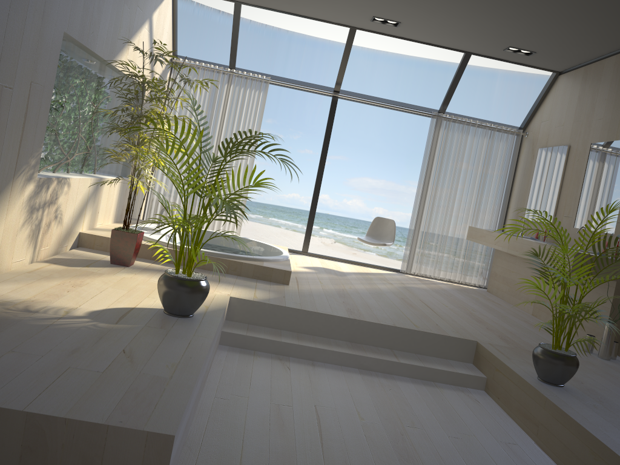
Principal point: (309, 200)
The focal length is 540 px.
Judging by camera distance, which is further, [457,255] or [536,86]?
[536,86]

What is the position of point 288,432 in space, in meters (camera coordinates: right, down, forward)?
(-0.10, 1.08, 2.50)

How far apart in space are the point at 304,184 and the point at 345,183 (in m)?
1.32

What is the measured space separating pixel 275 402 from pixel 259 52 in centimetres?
1500

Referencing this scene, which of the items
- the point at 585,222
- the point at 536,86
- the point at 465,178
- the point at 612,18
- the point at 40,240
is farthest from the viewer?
the point at 536,86

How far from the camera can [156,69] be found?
234 inches

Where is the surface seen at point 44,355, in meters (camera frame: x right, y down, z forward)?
(-1.08, 0.63, 2.17)

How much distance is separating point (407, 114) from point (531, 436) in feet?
48.1

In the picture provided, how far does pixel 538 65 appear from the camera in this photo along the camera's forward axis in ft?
20.3

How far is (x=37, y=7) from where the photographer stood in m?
3.09

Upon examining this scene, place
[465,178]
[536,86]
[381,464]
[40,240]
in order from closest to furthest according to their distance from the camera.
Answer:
[381,464] → [40,240] → [465,178] → [536,86]

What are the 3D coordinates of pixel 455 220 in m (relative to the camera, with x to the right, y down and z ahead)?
(1.85, 0.26, 6.84)

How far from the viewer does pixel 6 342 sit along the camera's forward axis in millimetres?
2218

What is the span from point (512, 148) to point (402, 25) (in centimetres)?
228

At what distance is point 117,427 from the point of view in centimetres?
173

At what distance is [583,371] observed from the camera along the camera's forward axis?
366 centimetres

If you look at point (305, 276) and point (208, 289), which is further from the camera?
point (305, 276)

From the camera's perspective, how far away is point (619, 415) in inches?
113

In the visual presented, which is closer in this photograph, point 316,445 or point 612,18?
point 316,445

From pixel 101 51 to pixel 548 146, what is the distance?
16.0 ft

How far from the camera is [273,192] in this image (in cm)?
1701

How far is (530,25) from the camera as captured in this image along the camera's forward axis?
503 cm

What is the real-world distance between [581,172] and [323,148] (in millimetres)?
2951
